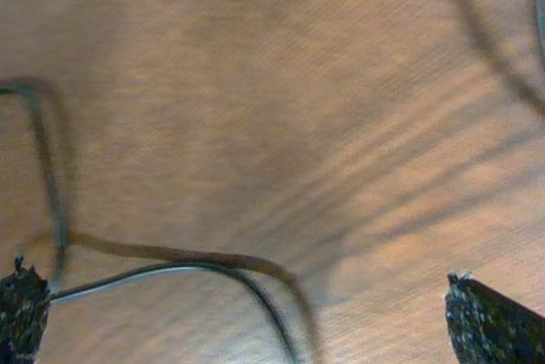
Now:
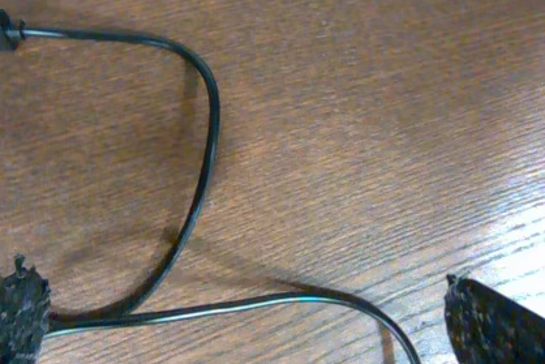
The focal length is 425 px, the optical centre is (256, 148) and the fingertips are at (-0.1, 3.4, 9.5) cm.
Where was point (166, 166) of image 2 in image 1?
[40, 182]
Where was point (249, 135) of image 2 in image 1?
[86, 138]
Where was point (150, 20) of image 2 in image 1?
out of view
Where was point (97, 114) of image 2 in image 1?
out of view
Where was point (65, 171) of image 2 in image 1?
out of view
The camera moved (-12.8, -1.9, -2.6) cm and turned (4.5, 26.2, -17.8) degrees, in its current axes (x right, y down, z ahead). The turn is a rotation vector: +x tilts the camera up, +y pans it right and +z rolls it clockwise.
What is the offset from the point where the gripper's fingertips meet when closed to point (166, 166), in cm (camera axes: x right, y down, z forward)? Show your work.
Match in image 1: (40, 182)
Lens distortion: small
With the camera's turn undone = (40, 182) rotated by (-4.5, -26.2, 17.8) degrees = (-316, 99)
Disparity in x = -316 - 166 = -482 px
Pixels from centre = -316 - 256 = -572 px
Depth = (focal length * move right - pixels from centre * move ahead) / disparity = (425 * (-12.8) - (-572) * (-2.6)) / (-482) = (-5440 - 1487.2) / (-482) = -6927.2 / (-482) = 14.4 cm
Right of the camera = (x - centre x) * depth / focal length = (166 - 256) * 14.4 / 425 = -3.0 cm
Down from the camera = (y - centre y) * depth / focal length = (166 - 148) * 14.4 / 425 = 0.6 cm
From the fingertips = (right, down, depth) - fingertips = (-3.0, 0.6, 14.4) - (-0.1, 3.4, 9.5) = (-2.9, -2.8, 4.9) cm
Between the fingers? no
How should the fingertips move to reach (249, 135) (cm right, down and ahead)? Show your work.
Match in image 1: (86, 138)
Lens distortion: small
With the camera's turn undone = (86, 138) rotated by (-4.5, -26.2, 17.8) degrees = (-198, 65)
Disparity in x = -198 - 249 = -447 px
Pixels from centre = -198 - 256 = -454 px
Depth = (focal length * move right - pixels from centre * move ahead) / disparity = (425 * (-12.8) - (-454) * (-2.6)) / (-447) = (-5440 - 1180.4) / (-447) = -6620.4 / (-447) = 14.8 cm
Right of the camera = (x - centre x) * depth / focal length = (249 - 256) * 14.8 / 425 = -0.2 cm
Down from the camera = (y - centre y) * depth / focal length = (135 - 148) * 14.8 / 425 = -0.5 cm
From the fingertips = (right, down, depth) - fingertips = (-0.2, -0.5, 14.8) - (-0.1, 3.4, 9.5) = (-0.1, -3.9, 5.3) cm
Between the fingers? no
